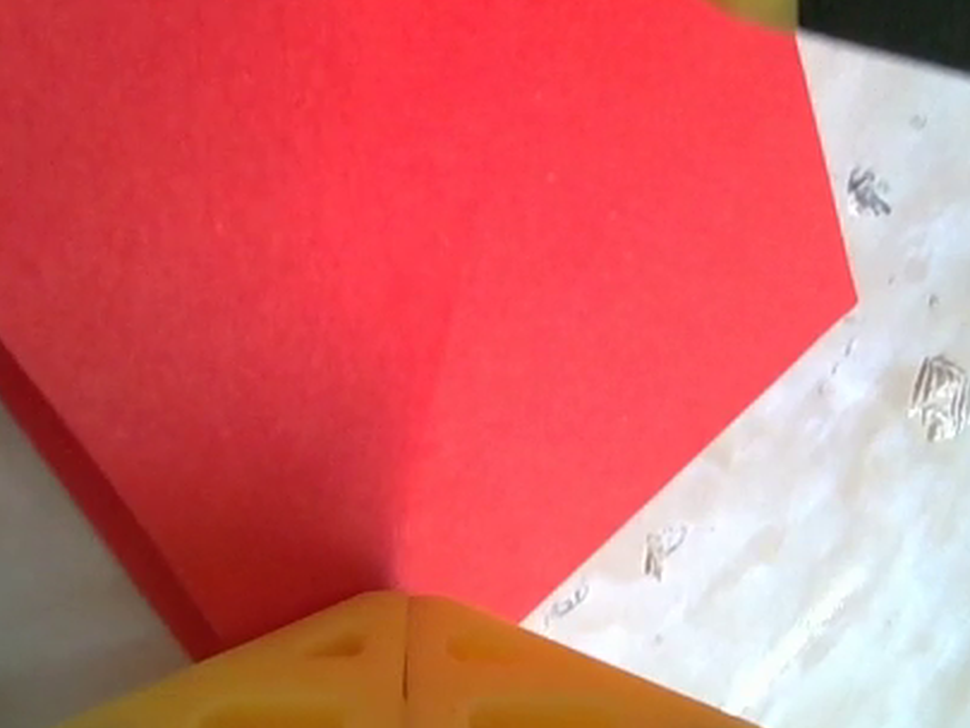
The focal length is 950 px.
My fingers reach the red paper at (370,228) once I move 0.4 centimeters left, 4.0 centimeters up and 1.2 centimeters forward.
